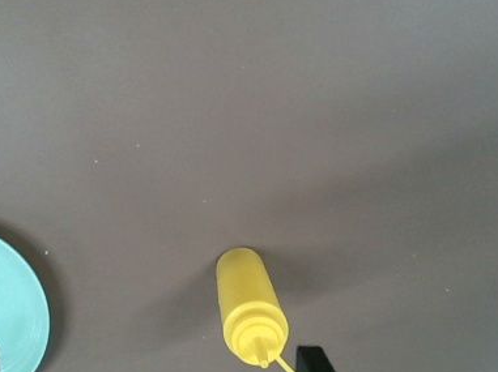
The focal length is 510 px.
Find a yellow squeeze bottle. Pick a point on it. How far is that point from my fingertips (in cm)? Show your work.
Where the fingertips would meet: pixel (151, 356), depth ≈ 16.4 cm
Yellow squeeze bottle: pixel (255, 328), depth ≈ 35.7 cm
Forward = object depth − fingertip depth = 35.7 − 16.4 = 19.3 cm
Right of the fingertips ≈ 6.1 cm
Down from the fingertips ≈ 5.0 cm
Straight-line distance = √(forward² + right² + down²) = √(19.3² + 6.1² + 5.0²) = 20.8 cm
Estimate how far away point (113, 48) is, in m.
0.467
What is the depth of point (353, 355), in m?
0.520
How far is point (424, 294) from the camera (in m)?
0.505
